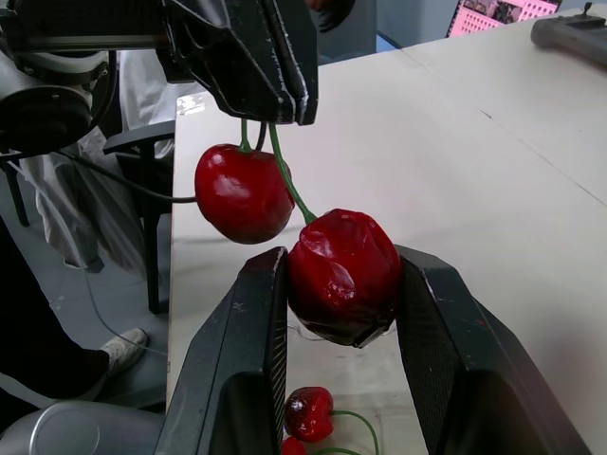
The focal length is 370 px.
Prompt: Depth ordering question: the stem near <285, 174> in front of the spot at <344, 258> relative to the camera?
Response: no

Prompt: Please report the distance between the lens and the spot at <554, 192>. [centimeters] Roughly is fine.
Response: 34

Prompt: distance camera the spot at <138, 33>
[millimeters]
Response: 120

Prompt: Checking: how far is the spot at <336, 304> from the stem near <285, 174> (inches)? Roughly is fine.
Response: 2

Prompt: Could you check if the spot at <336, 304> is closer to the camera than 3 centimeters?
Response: no

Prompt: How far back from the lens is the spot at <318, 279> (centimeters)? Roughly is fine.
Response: 8

